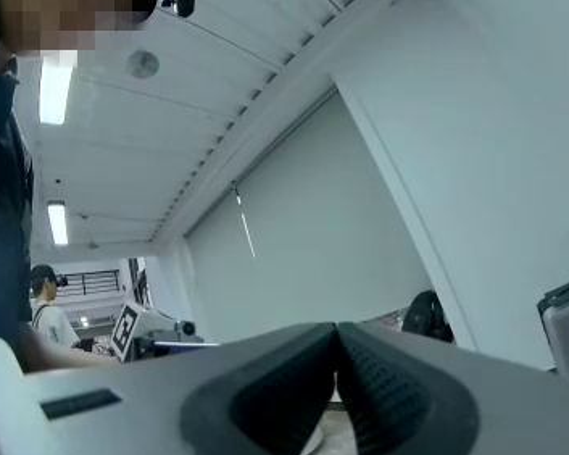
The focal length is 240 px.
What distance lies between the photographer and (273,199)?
243.7 centimetres

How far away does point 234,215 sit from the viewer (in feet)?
9.660

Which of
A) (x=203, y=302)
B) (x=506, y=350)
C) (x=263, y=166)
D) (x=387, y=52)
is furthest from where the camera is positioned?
(x=203, y=302)

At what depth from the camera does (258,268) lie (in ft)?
8.747

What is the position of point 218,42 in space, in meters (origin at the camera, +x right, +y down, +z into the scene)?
(-0.547, -1.339, 1.533)

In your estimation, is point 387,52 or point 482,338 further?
point 387,52

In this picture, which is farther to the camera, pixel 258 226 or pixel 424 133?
pixel 258 226

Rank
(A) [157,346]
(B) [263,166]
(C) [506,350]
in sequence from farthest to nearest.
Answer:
(B) [263,166] → (C) [506,350] → (A) [157,346]

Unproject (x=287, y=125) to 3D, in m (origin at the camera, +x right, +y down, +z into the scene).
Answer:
(0.009, -0.985, 2.240)

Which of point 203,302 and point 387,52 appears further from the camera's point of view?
point 203,302

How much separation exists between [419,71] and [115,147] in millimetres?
2742

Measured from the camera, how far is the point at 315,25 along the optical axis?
153.4 cm

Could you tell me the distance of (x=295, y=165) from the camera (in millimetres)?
2201

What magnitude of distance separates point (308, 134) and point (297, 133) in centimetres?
14.4

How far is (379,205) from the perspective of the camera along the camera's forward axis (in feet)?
5.389

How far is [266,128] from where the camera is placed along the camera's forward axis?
223.8cm

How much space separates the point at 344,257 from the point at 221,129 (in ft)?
5.909

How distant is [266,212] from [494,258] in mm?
2016

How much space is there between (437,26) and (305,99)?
1.215 metres

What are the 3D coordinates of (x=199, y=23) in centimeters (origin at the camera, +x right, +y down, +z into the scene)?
(-65.0, -135.5, 134.4)

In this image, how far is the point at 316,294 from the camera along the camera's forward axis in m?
2.115

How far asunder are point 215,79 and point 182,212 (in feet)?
6.474

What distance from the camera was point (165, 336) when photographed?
11.55 inches
